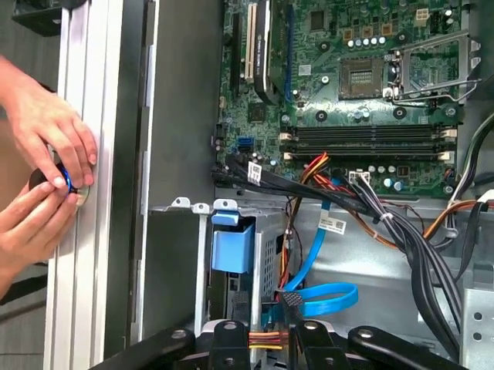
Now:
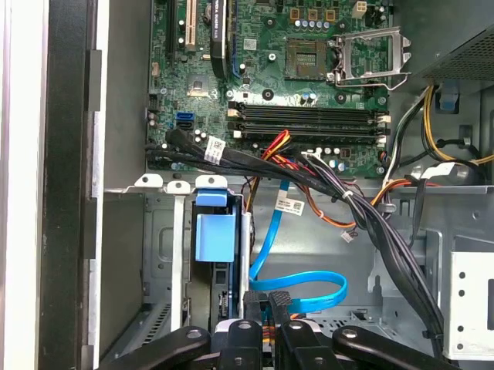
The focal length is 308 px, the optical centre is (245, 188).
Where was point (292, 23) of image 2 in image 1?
[346, 44]
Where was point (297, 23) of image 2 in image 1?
[350, 43]
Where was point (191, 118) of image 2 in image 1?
[251, 142]
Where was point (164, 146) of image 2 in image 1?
[227, 167]
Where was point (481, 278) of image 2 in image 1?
out of view
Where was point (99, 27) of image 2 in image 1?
[148, 89]
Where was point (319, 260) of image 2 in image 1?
[378, 282]
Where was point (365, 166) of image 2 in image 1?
[429, 184]
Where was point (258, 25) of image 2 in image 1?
[312, 51]
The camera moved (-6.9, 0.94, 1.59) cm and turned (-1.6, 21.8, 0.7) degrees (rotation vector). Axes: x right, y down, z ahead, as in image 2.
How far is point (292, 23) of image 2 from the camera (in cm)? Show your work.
Same point in image 1: (346, 44)
Lens distortion: small
Without the rotation = (346, 44) rotated by (1.6, -21.8, -0.7) degrees = (224, 40)
Shift in x = 224 - 292 = -68 px
Pixels from centre = 224 - 245 = -21 px
Depth = (focal length · move right - pixels from centre · move ahead) / shift = (308 · (-6.9) - (-21) · 1.59) / (-68) = (-2125.2 - (-33.39)) / (-68) = -2091.81 / (-68) = 30.8 cm
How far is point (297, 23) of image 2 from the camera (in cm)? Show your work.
Same point in image 1: (350, 43)
Lens distortion: small
Without the rotation = (350, 43) rotated by (1.6, -21.8, -0.7) degrees = (228, 40)
Shift in x = 228 - 297 = -69 px
Pixels from centre = 228 - 245 = -17 px
Depth = (focal length · move right - pixels from centre · move ahead) / shift = (308 · (-6.9) - (-17) · 1.59) / (-69) = (-2125.2 - (-27.03)) / (-69) = -2098.17 / (-69) = 30.4 cm
